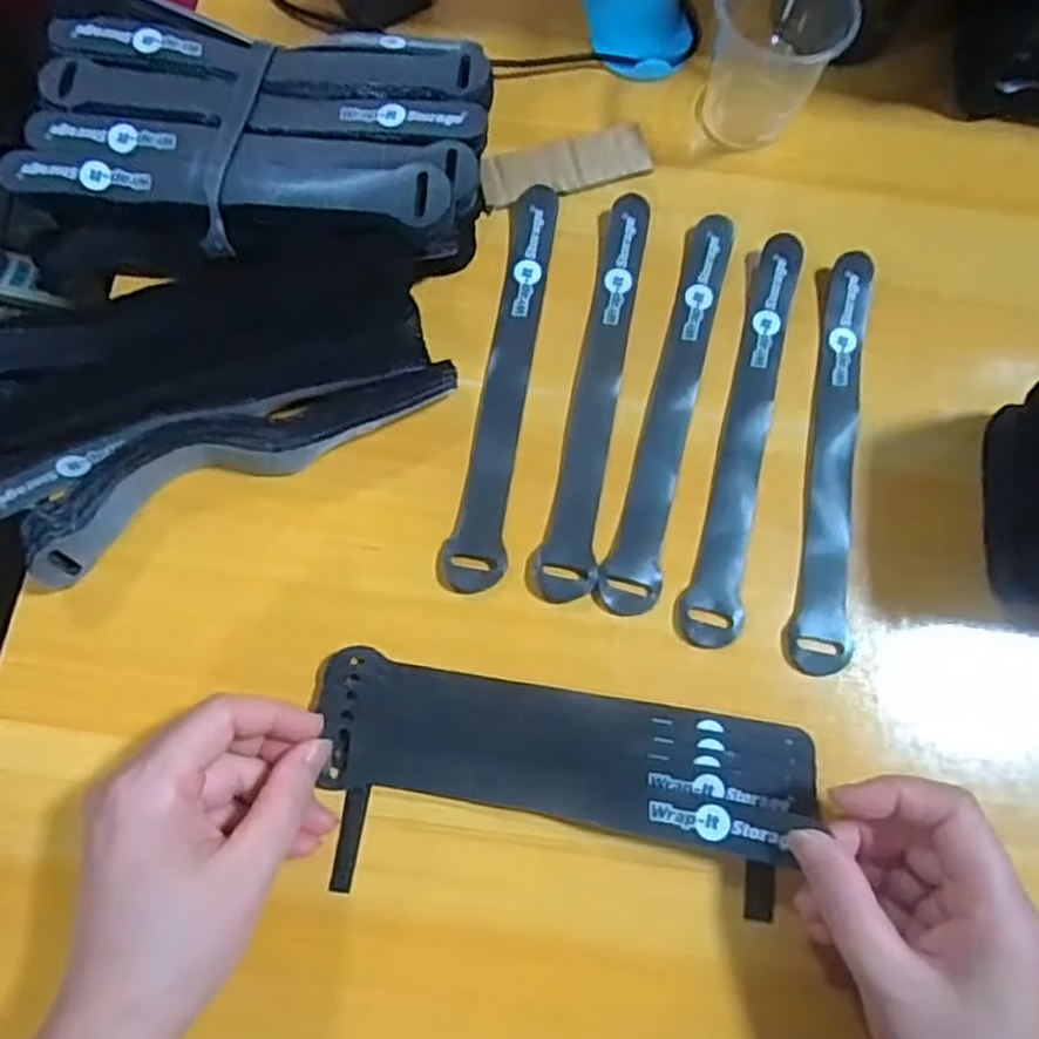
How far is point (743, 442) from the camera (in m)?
0.368
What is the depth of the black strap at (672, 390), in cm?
37.6
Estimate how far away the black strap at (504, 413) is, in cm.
37.7
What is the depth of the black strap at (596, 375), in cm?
37.8
